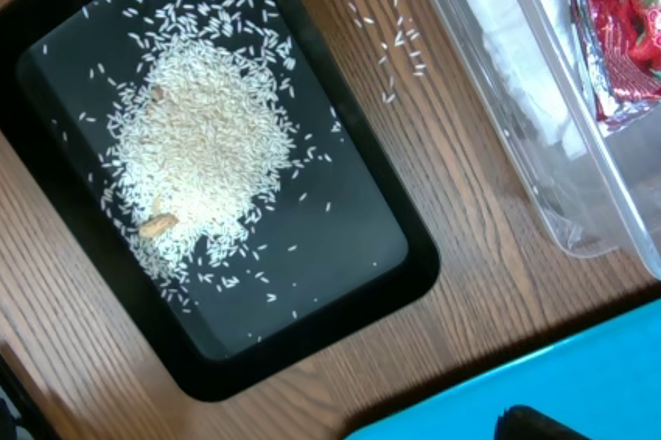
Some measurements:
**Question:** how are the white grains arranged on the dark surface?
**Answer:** heaped in a loose pile, with some scattered around

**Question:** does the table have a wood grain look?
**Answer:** yes, it has a brown wood grain look.

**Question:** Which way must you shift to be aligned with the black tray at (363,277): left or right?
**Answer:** right

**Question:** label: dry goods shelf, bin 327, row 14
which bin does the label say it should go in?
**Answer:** bin 327

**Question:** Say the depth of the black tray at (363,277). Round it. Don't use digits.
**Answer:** thirty-five centimetres

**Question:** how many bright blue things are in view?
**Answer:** there's one bright blue thing.

